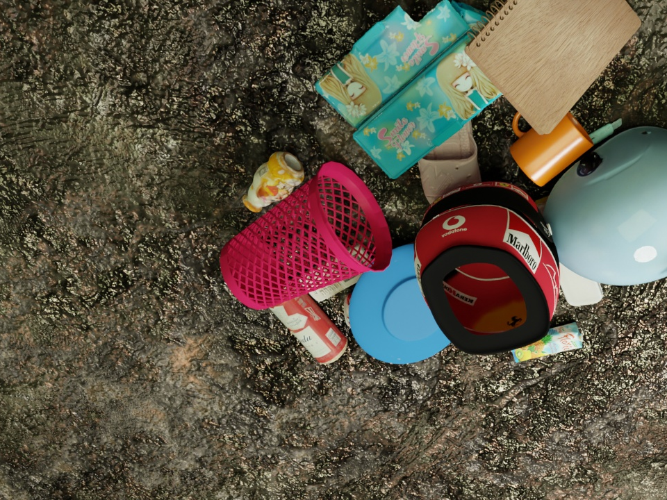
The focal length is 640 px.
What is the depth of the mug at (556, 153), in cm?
94.4
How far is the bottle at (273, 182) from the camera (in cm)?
101.3
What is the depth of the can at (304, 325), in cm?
114.4
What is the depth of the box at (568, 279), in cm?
105.1
